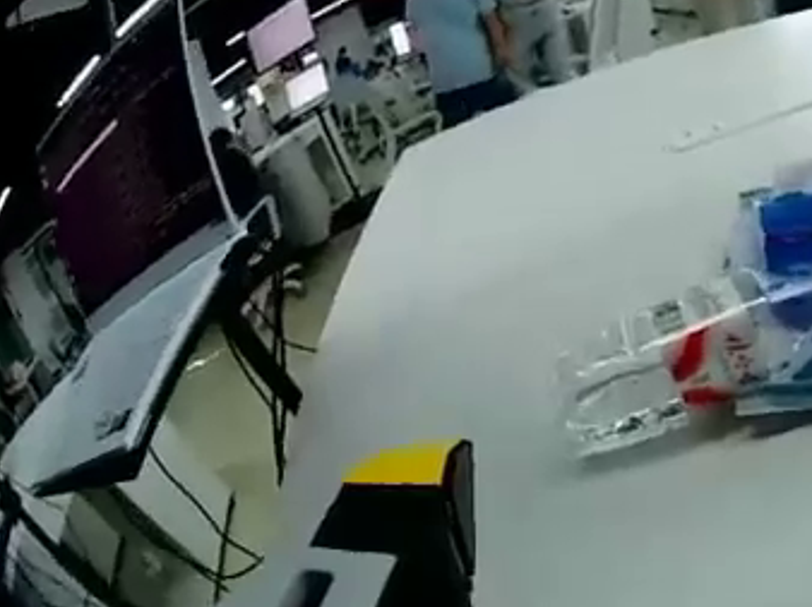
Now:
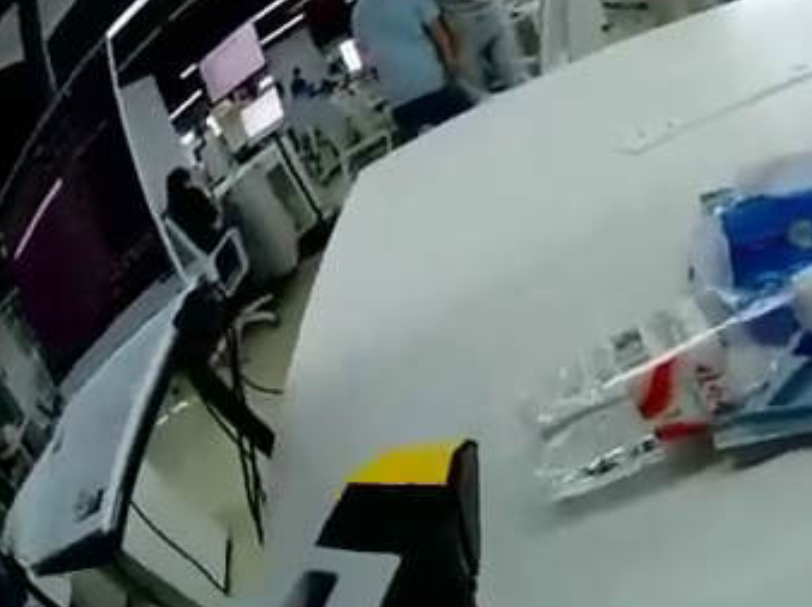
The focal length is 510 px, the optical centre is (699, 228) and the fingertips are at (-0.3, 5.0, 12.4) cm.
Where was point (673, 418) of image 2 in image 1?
[702, 383]
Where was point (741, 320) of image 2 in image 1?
[770, 300]
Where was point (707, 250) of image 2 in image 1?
[743, 241]
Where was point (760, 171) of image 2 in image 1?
[797, 171]
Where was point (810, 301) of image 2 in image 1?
out of view
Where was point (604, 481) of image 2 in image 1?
[630, 440]
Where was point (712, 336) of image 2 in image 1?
[743, 311]
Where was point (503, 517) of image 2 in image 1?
[529, 469]
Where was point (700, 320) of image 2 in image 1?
[734, 295]
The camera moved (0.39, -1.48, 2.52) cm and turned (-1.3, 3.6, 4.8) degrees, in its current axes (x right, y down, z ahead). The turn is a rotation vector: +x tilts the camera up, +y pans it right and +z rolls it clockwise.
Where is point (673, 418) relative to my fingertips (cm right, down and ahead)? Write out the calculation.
Same point in image 1: (702, 383)
Lens distortion: too large to triangulate
Depth by eye ≈ 22.0 cm
Right of the camera ≈ -1.2 cm
Down from the camera ≈ 8.7 cm
From the fingertips = (right, down, depth) - fingertips = (-1.2, 8.7, 22.0) - (-0.3, 5.0, 12.4) = (-0.9, 3.7, 9.6) cm
Would the fingertips close on that exact spot? no
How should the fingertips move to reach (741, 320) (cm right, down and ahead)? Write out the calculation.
Same point in image 1: (770, 300)
Lens distortion: small
Corrected for the turn = (770, 300) rotated by (1.3, -3.6, -4.8) degrees = (743, 283)
Parallax in y = 283 - 320 = -37 px
Pixels from centre = 283 - 228 = 55 px
Depth = (focal length * move down - pixels from centre * move ahead) / parallax = (510 * (-1.48) - 55 * 2.52) / (-37) = (-754.8 - 138.6) / (-37) = -893.4 / (-37) = 24.1 cm
Right of the camera = (x - centre x) * depth / focal length = (741 - 699) * 24.1 / 510 = 2.0 cm
Down from the camera = (y - centre y) * depth / focal length = (320 - 228) * 24.1 / 510 = 4.3 cm
From the fingertips = (right, down, depth) - fingertips = (2.0, 4.3, 24.1) - (-0.3, 5.0, 12.4) = (2.3, -0.7, 11.7) cm
Would the fingertips close on that exact spot? no
